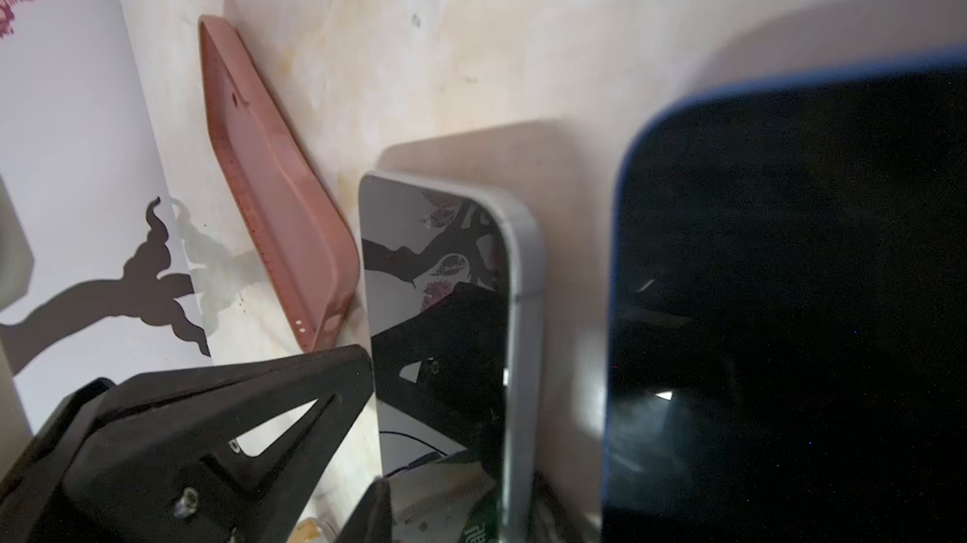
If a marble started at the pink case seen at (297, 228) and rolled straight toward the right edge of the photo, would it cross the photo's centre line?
yes
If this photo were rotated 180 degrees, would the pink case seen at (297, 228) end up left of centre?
no
